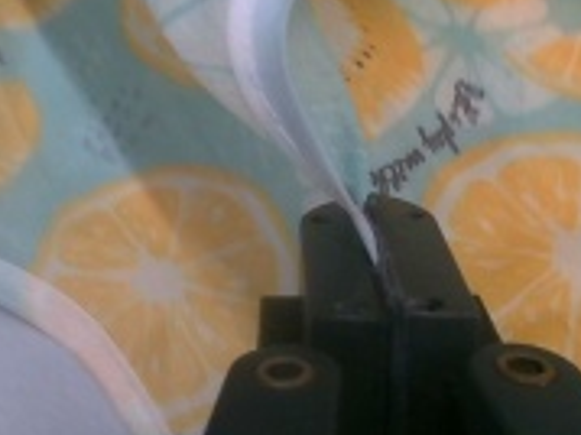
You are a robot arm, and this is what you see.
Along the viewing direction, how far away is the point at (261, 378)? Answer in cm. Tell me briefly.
Seen from the camera, the point at (261, 378) lies at a depth of 7.2 cm.
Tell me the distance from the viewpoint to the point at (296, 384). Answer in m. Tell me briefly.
Looking through the camera, the point at (296, 384) is about 0.071 m away.
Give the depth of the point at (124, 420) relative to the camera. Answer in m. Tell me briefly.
The z-distance from the camera to the point at (124, 420) is 0.123 m.
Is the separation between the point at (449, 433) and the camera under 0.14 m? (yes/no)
yes
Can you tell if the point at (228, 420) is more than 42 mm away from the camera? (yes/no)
yes
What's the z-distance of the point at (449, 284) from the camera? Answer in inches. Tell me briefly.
From where the picture was taken, the point at (449, 284) is about 3.4 in away.
